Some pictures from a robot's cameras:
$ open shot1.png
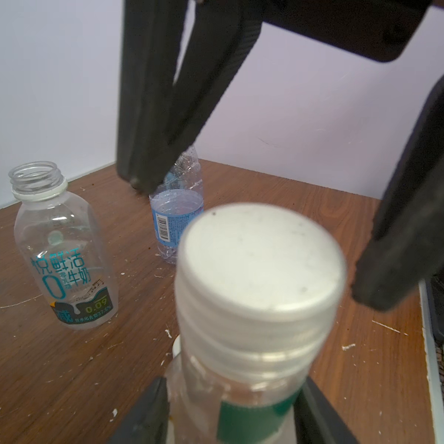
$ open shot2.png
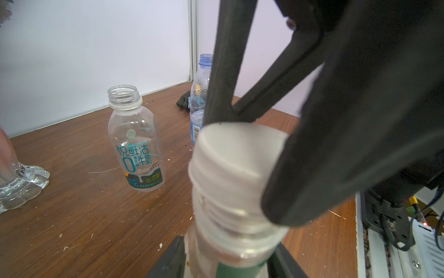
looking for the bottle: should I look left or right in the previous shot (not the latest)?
Left
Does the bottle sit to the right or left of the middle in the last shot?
Left
